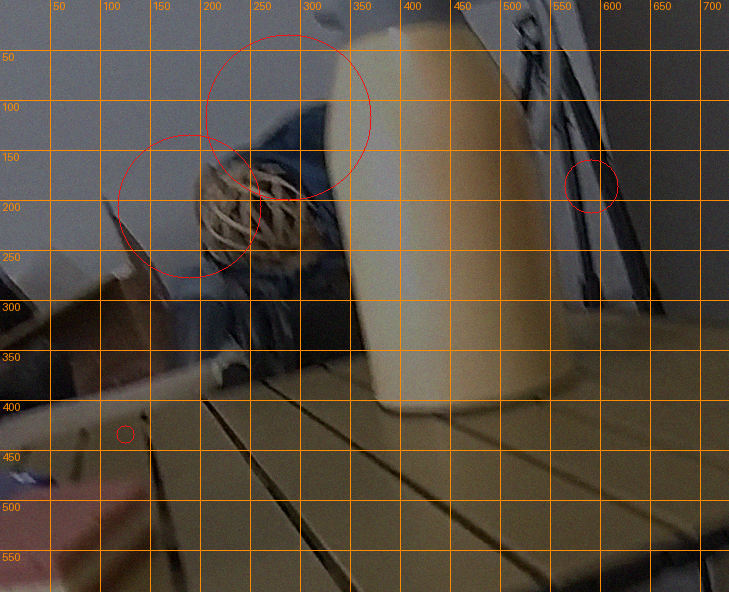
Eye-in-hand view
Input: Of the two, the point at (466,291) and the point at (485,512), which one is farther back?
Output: point at (466,291)
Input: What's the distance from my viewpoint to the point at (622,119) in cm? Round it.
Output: 276
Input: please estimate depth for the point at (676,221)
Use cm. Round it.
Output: 269
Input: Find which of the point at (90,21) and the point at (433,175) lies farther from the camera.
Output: point at (90,21)
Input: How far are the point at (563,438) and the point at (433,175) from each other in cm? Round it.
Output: 18
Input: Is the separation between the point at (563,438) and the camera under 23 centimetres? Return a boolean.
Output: false
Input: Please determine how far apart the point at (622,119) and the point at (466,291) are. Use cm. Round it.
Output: 252
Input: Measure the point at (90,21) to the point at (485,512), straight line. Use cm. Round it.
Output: 123
